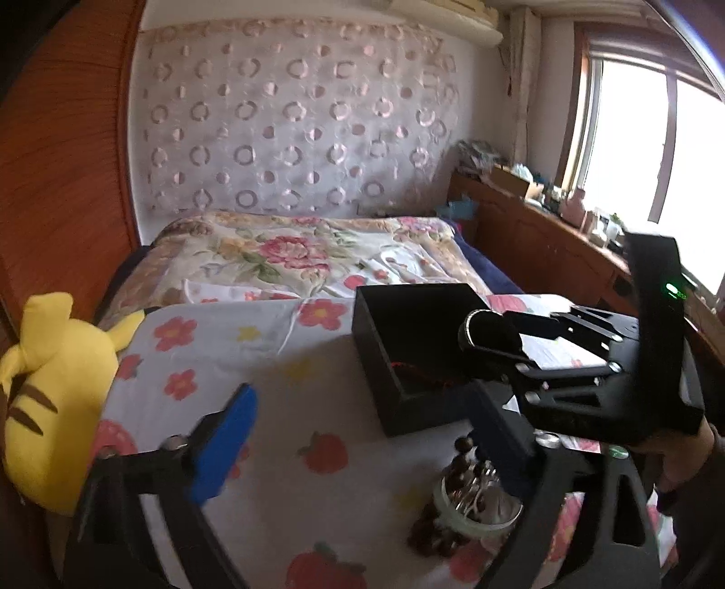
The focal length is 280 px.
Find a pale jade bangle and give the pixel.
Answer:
(471, 519)

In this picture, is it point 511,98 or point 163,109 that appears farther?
point 511,98

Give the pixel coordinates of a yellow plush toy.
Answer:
(50, 399)

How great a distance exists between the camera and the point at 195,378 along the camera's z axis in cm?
21.5

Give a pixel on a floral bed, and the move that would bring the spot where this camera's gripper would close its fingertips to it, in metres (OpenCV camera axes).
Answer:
(295, 254), offset (-0.244, -0.232, 0.856)

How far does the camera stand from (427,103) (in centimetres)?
158.5

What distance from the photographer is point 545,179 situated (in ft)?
5.079

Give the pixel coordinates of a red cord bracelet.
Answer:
(422, 378)

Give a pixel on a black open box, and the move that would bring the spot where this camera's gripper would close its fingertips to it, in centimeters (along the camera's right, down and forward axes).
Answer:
[408,317], offset (4.8, -2.5, 15.3)

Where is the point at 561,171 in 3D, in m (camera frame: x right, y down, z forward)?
(1.394, -0.959, 1.406)

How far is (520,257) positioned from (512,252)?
0.253 feet

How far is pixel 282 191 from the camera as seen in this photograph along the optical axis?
1.782 metres

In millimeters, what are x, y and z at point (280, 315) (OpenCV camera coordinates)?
(-91, 7, 300)

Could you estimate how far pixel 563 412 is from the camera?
10.2 centimetres

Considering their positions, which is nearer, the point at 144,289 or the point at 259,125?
the point at 144,289

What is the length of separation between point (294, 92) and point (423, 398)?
1.953 meters

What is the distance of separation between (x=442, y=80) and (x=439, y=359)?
7.155 ft

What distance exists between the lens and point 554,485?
46mm

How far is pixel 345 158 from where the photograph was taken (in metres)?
1.761

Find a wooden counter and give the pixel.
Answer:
(544, 240)

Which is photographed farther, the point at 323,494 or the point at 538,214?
the point at 538,214

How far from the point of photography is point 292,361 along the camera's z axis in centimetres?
25.0

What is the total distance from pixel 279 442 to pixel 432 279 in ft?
2.703
